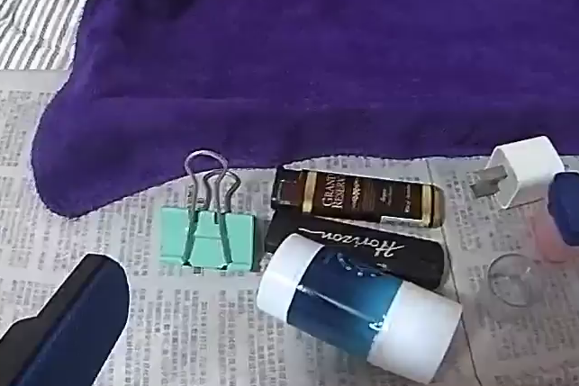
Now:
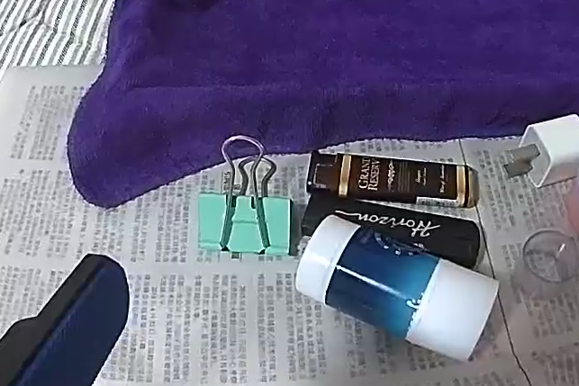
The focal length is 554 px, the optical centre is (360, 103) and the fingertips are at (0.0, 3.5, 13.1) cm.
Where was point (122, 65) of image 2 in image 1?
[89, 73]
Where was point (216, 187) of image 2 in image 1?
[180, 200]
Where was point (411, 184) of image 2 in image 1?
[376, 203]
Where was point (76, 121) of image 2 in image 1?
[42, 129]
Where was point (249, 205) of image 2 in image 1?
[212, 220]
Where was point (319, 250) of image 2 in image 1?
[281, 268]
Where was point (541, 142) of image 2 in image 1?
[509, 163]
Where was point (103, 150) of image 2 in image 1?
[67, 159]
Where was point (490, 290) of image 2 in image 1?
[453, 312]
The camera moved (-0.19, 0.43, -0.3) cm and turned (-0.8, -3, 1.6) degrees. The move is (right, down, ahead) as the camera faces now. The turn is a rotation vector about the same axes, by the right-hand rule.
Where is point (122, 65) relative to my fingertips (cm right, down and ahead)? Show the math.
Same point in image 1: (89, 73)
Lens distortion: too large to triangulate
Depth: about 26.2 cm
Right of the camera: about -12.0 cm
Down from the camera: about -1.9 cm
Offset = (right, down, depth) - fingertips = (-12.0, -1.9, 26.2) - (0.0, 3.5, 13.1) = (-12.0, -5.4, 13.1) cm
Would closing now pinch that exact spot? no
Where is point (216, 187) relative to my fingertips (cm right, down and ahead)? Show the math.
Same point in image 1: (180, 200)
Lens distortion: small
Without the rotation = (180, 200) rotated by (0.8, 3, -1.6) degrees = (215, 195)
Disparity in y = 195 - 187 = 8 px, too small to triangulate
Depth: about 26.3 cm
Right of the camera: about -7.0 cm
Down from the camera: about 4.1 cm
Offset = (right, down, depth) - fingertips = (-7.0, 4.1, 26.3) - (0.0, 3.5, 13.1) = (-7.0, 0.6, 13.2) cm
Would closing now pinch that exact spot? no
